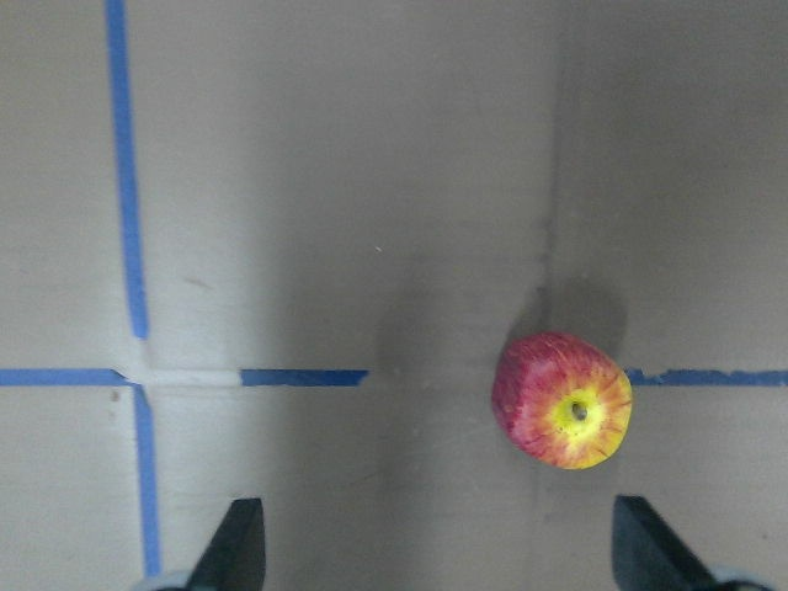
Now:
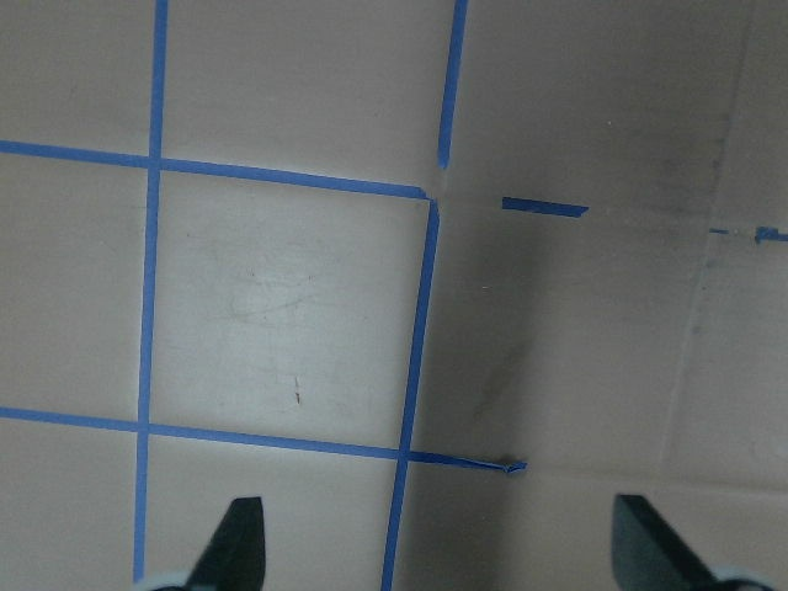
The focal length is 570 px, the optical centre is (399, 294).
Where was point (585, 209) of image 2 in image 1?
[363, 374]
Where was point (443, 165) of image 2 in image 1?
[143, 335]
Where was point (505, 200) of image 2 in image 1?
[245, 373]
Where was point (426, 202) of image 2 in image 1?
[128, 388]
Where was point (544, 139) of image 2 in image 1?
[288, 283]
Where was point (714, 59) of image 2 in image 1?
[520, 145]
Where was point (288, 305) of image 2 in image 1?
out of view
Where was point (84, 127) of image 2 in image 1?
out of view
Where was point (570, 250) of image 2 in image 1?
[352, 432]
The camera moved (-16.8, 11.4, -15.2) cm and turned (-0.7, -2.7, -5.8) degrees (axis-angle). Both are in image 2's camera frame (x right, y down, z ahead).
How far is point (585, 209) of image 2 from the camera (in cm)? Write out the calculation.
Match in image 1: (363, 374)
Lens distortion: small
With the camera's turn undone = (363, 374) rotated by (0.7, 2.7, 5.8) degrees = (382, 364)
Disparity in x = 382 - 585 = -203 px
Pixels from centre = 382 - 399 = -17 px
Depth = (focal length * move right - pixels from centre * move ahead) / disparity = (570 * (-16.8) - (-17) * (-15.2)) / (-203) = (-9576 - 258.4) / (-203) = -9834.4 / (-203) = 48.4 cm
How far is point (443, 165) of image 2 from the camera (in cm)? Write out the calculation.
Match in image 1: (143, 335)
Lens distortion: small
With the camera's turn undone = (143, 335) rotated by (0.7, 2.7, 5.8) degrees = (172, 303)
Disparity in x = 172 - 443 = -271 px
Pixels from centre = 172 - 399 = -227 px
Depth = (focal length * move right - pixels from centre * move ahead) / disparity = (570 * (-16.8) - (-227) * (-15.2)) / (-271) = (-9576 - 3450.4) / (-271) = -13026.4 / (-271) = 48.1 cm
